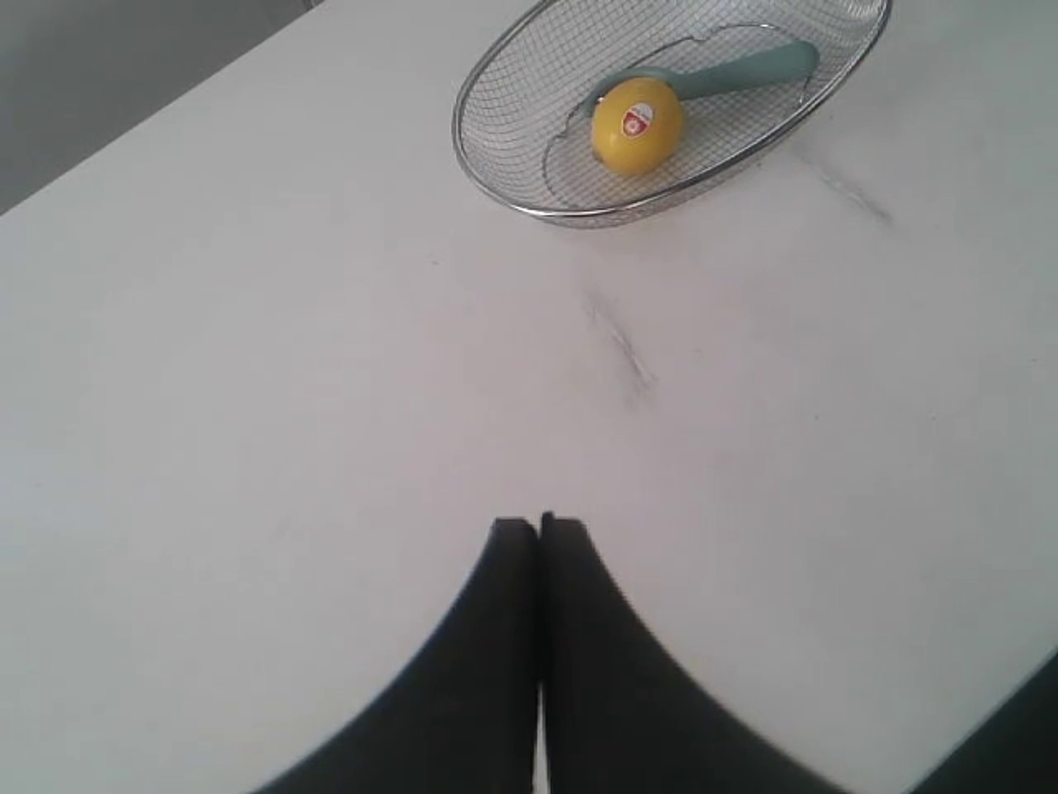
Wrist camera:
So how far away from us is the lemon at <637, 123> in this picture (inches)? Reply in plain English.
The depth of the lemon at <637, 123> is 20.3 in.

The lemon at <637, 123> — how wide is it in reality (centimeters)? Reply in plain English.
In reality, the lemon at <637, 123> is 5.7 cm wide.

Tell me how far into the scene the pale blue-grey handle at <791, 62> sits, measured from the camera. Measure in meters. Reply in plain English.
Along the camera's viewing axis, the pale blue-grey handle at <791, 62> is 0.550 m out.

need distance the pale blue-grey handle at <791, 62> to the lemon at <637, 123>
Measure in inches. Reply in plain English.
The lemon at <637, 123> lies at a distance from the pale blue-grey handle at <791, 62> of about 4.9 in.

